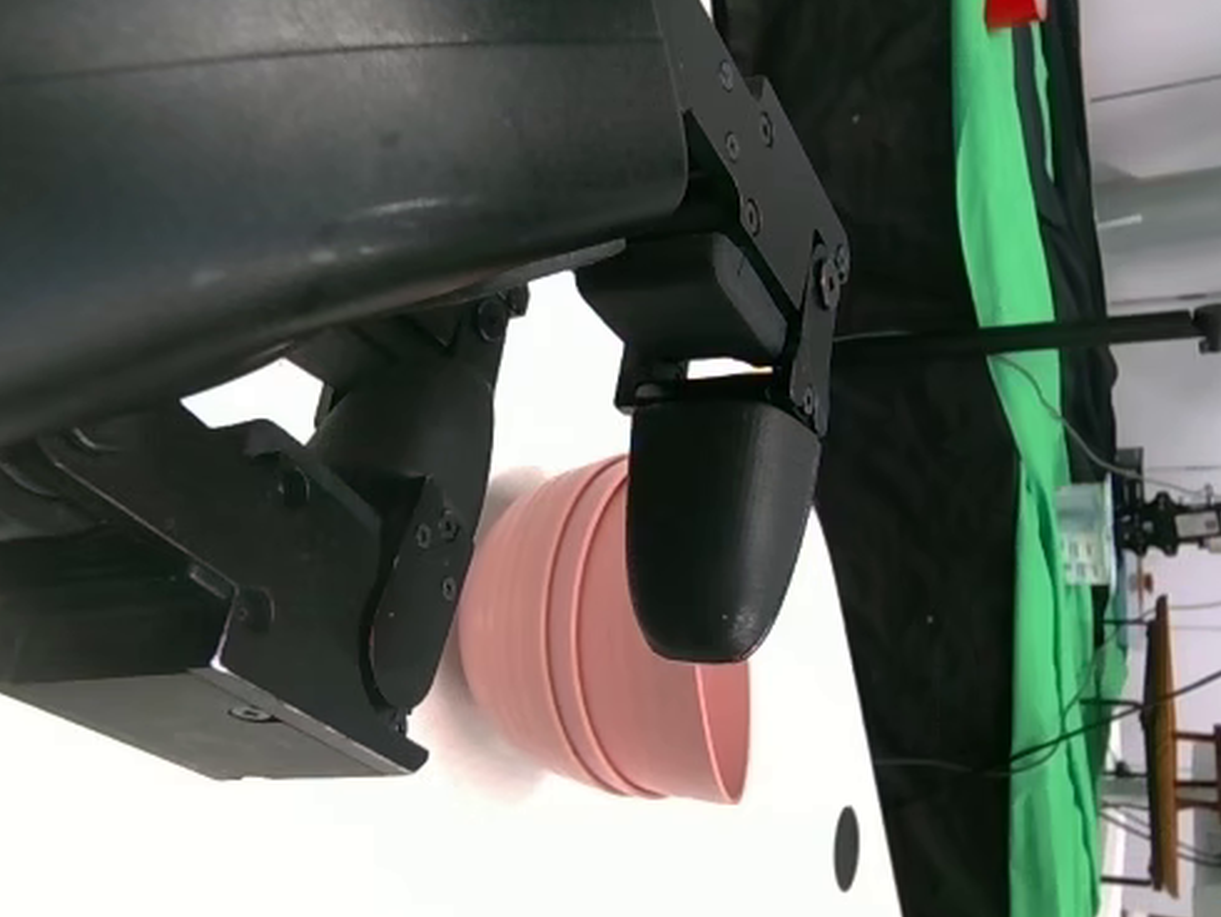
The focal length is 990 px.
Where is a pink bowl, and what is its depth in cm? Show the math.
Pixel: (502, 604)
Endpoints: (529, 754), (535, 493)
Apparent span = √((535 - 529)² + (754 - 493)²) = 261 px
True span ≈ 8.7 cm
Distance from the camera = focal length × true span / apparent span = 990 × 8.7 / 261 = 33.0 cm
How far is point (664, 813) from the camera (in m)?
0.469
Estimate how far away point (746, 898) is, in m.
0.545
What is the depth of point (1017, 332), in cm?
94.9
